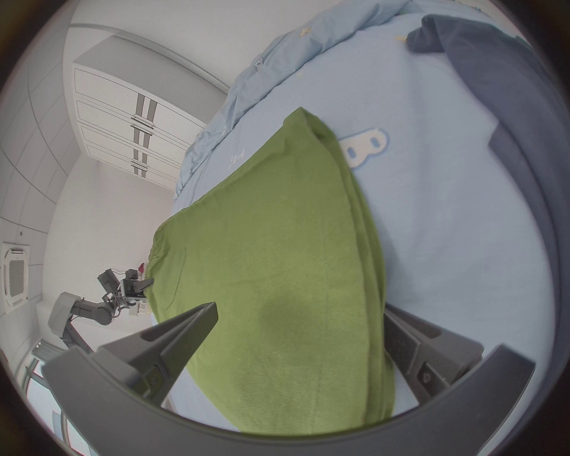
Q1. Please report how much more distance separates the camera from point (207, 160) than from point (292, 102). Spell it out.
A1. thirty-three centimetres

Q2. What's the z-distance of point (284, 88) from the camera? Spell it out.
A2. twenty-five centimetres

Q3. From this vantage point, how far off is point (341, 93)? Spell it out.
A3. thirteen centimetres

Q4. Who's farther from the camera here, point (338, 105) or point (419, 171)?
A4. point (338, 105)

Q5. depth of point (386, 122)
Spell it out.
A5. nine centimetres

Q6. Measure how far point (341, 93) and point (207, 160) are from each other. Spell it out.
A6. fifty-six centimetres

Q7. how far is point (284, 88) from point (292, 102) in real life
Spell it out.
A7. eleven centimetres

